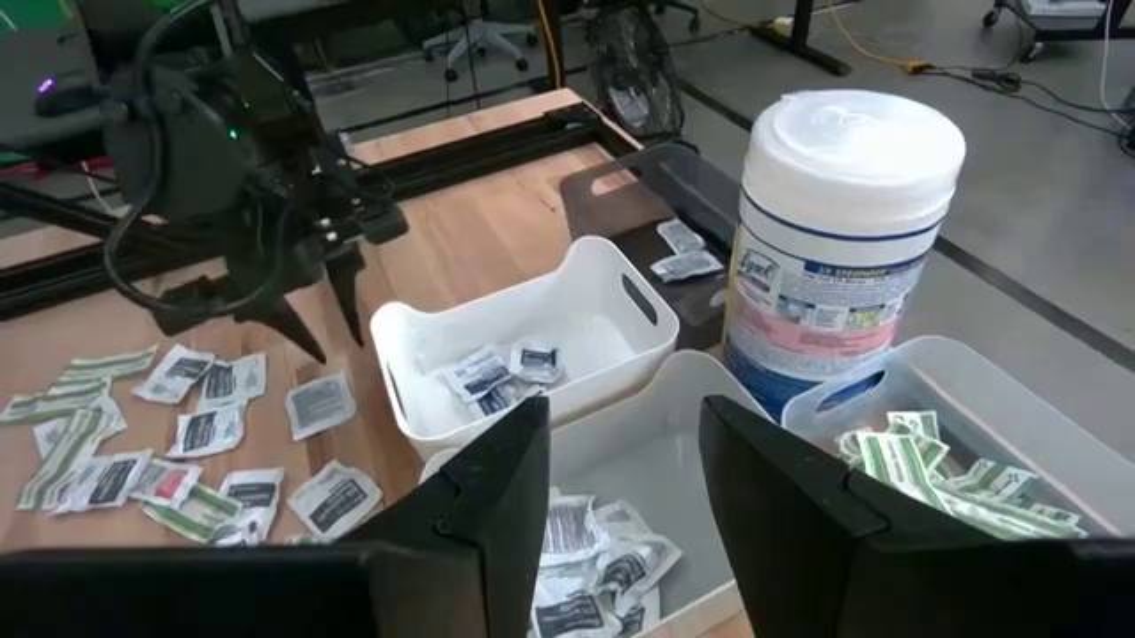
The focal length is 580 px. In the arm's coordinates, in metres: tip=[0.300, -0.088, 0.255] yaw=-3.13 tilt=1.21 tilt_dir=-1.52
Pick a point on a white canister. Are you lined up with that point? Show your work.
White canister: at (857, 151)
Where the gripper would land if it went straight down: below the picture
Error right in the picture: about 0.121 m
Error up in the picture: about 0.194 m
Picture right, in the arm's axes = (cos(yaw), sin(yaw)) = (cos(-3.13), sin(-3.13)) = (-1.000, -0.012)
Picture up, in the arm's axes = (-sin(yaw), cos(yaw)) = (0.012, -1.000)
Move = error right * picture right + error up * picture up = 0.121 * (-1.000, -0.012) + 0.194 * (0.012, -1.000) = (-0.119, -0.195) m
Target = tip + move = (0.300, -0.088) + (-0.119, -0.195) = (0.181, -0.283) m
Length of the move = sqrt((-0.119)^2 + (-0.195)^2) = 0.228 m
Lined up (within 0.02 m)? 0.228 >= 0.02, so no
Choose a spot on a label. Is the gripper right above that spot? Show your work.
Label: at (813, 309)
Where the gripper would land if it went straight down: below the picture
Error right in the picture: about 0.105 m
Error up in the picture: about 0.172 m
Picture right, in the arm's axes = (cos(yaw), sin(yaw)) = (cos(-3.13), sin(-3.13)) = (-1.000, -0.012)
Picture up, in the arm's axes = (-sin(yaw), cos(yaw)) = (0.012, -1.000)
Move = error right * picture right + error up * picture up = 0.105 * (-1.000, -0.012) + 0.172 * (0.012, -1.000) = (-0.103, -0.173) m
Target = tip + move = (0.300, -0.088) + (-0.103, -0.173) = (0.197, -0.261) m
Length of the move = sqrt((-0.103)^2 + (-0.173)^2) = 0.201 m
Lined up (within 0.02 m)? 0.201 >= 0.02, so no
